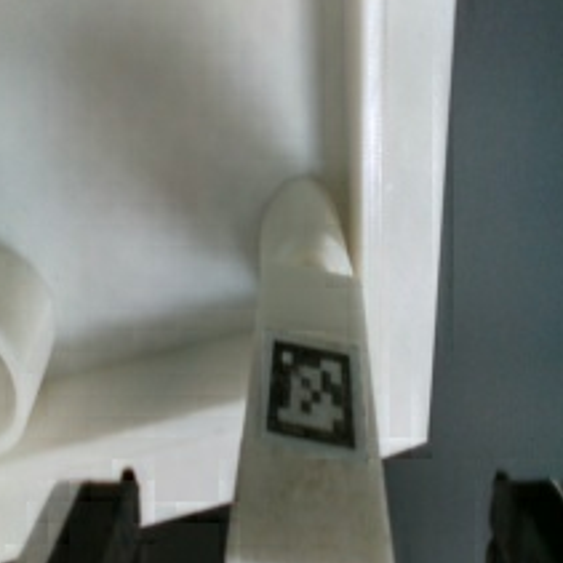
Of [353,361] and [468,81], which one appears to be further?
[468,81]

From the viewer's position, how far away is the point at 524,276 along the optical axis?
185 mm

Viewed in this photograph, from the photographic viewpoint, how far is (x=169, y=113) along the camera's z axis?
5.77 inches

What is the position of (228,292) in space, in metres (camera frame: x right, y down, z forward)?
(-0.021, 0.002, 0.168)

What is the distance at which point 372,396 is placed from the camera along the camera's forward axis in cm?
10.2

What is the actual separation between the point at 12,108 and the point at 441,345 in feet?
0.580

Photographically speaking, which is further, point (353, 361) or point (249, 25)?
point (249, 25)

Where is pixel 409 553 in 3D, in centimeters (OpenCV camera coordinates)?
(7.0, 8.3, 22.8)

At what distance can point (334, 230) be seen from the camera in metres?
0.144

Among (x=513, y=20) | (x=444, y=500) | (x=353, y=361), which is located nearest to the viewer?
(x=353, y=361)

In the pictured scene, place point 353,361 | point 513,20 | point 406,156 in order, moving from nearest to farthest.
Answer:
1. point 353,361
2. point 406,156
3. point 513,20

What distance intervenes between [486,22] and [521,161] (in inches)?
1.50

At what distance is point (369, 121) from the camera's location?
0.127m

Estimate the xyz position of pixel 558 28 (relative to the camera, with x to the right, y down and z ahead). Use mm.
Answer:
(103, -53, 154)

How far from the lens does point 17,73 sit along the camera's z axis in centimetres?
13.8

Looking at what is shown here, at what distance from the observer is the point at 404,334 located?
0.152m

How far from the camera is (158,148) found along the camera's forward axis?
0.491ft

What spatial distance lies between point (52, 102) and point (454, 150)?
146 millimetres

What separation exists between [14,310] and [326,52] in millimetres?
118

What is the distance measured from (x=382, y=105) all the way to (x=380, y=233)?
24 mm

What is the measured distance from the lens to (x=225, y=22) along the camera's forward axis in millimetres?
139

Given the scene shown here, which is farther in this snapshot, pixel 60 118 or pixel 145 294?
pixel 145 294
